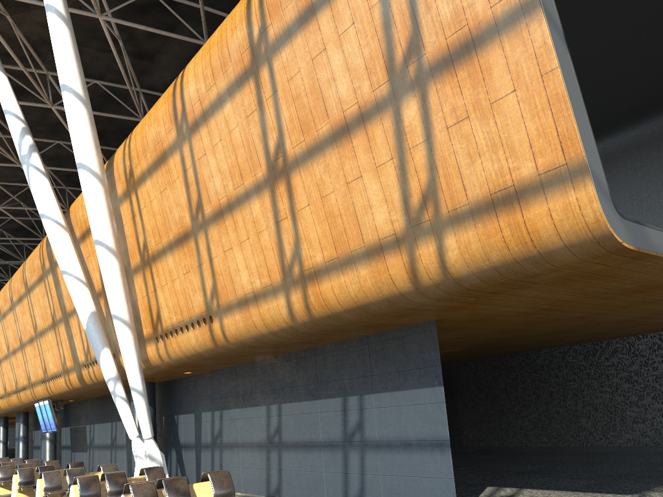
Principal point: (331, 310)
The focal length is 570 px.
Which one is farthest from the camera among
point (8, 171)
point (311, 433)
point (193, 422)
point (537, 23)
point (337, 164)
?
point (8, 171)

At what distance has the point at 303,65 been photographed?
7721 millimetres

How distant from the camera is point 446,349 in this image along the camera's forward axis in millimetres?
14344

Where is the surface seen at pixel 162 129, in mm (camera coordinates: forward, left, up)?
(10965, 3252, 3473)

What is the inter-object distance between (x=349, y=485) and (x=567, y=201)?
6921mm

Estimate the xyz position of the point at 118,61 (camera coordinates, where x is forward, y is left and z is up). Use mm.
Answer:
(21720, 8093, 9491)

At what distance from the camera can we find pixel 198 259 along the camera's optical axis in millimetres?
10922

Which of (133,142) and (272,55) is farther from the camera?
(133,142)

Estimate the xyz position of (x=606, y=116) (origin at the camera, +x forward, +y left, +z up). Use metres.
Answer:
(14.98, -7.21, 5.09)

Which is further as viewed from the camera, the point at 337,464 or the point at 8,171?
the point at 8,171

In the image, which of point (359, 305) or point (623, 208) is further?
point (623, 208)

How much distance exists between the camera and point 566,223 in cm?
549

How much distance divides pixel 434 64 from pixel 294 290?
3947 millimetres

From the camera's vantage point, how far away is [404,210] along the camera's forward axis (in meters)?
6.93

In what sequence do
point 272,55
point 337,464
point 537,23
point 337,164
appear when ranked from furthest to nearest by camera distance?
1. point 337,464
2. point 272,55
3. point 337,164
4. point 537,23

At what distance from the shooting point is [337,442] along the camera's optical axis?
35.6 ft

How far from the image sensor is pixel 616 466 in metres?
12.8

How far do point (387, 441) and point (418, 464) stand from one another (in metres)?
0.78

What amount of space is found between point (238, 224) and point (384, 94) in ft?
12.4

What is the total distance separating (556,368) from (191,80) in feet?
47.5

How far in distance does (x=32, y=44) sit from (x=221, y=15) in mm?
7736

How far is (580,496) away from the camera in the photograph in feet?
31.5

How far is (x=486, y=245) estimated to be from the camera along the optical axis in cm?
619
